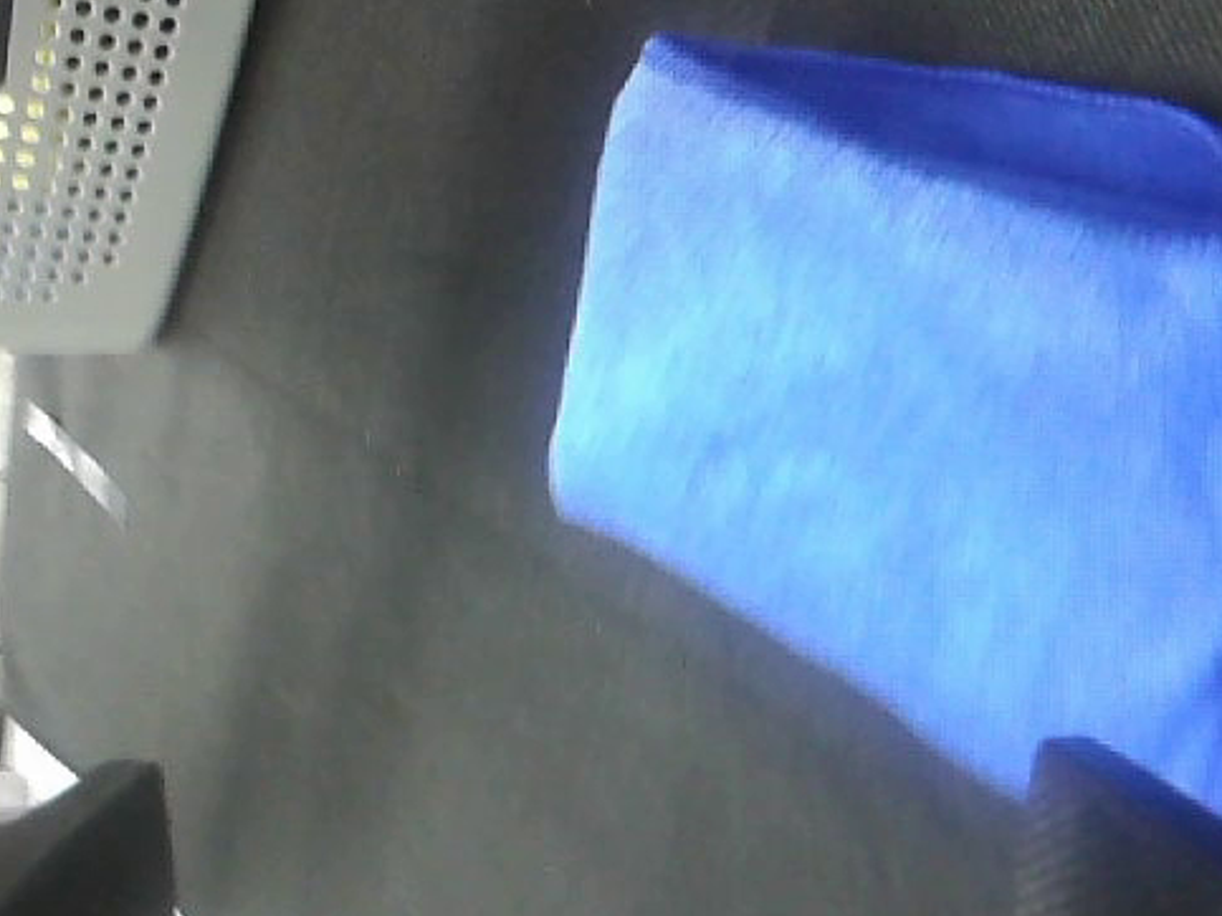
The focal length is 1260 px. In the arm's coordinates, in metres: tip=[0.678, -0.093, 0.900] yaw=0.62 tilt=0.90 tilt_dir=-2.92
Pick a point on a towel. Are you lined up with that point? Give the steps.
Towel: at (985, 378)
Going straight down, the gripper lands at: (1139, 688)
Error right in the image ≈ -0.028 m
Error up in the image ≈ 0.049 m
Image right, in the arm's axes = (cos(yaw), sin(yaw)) = (cos(0.62), sin(0.62)) = (0.814, 0.581)
Image up, in the arm's axes = (-sin(yaw), cos(yaw)) = (-0.581, 0.814)
Move = error right × image right + error up × image up = -0.028 × (0.814, 0.581) + 0.049 × (-0.581, 0.814) = (-0.051, 0.024) m
Goal = tip + move = (0.678, -0.093) + (-0.051, 0.024) = (0.627, -0.069) m
Distance to move = √((-0.051)² + 0.024²) = 0.056 m
Lined up (within 0.02 m)? 0.056 ≥ 0.02, so no
